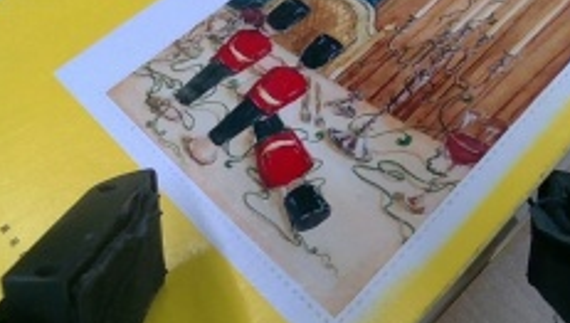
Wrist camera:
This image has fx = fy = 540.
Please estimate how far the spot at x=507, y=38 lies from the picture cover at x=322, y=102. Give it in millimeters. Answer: approximately 41 mm
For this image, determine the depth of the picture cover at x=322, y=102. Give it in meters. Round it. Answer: approximately 0.11 m
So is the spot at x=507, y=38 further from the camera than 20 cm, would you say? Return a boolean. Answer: false
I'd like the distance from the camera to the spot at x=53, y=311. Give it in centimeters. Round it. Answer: approximately 6 cm
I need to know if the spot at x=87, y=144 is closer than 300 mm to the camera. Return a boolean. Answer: true
